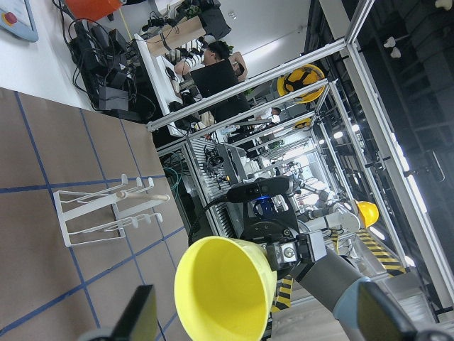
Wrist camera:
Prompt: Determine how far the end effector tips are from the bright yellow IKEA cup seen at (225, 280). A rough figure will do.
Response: around 106 millimetres

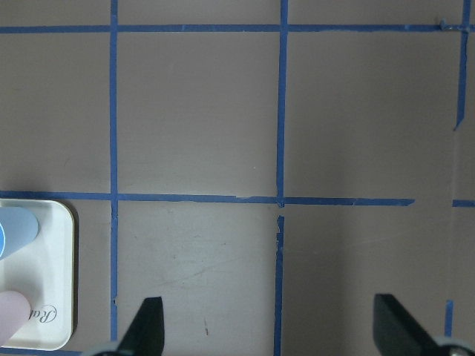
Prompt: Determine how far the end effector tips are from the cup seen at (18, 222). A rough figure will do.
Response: around 429 millimetres

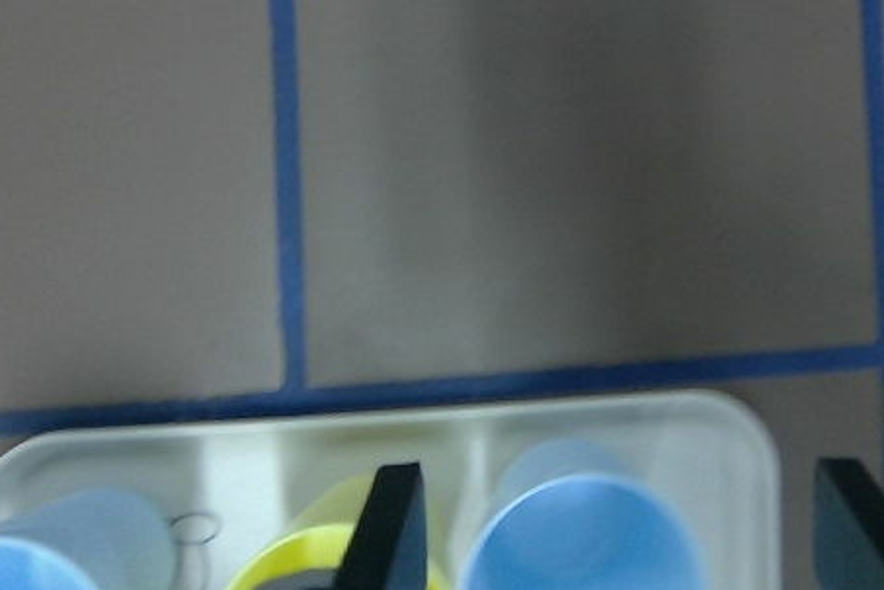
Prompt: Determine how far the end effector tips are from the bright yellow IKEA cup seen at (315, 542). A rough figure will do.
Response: around 183 millimetres

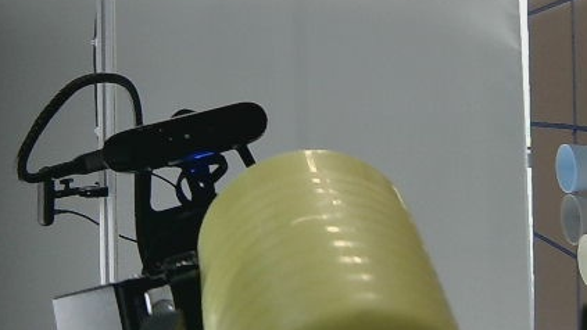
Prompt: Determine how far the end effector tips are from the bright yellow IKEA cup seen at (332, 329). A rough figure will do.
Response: around 25 millimetres

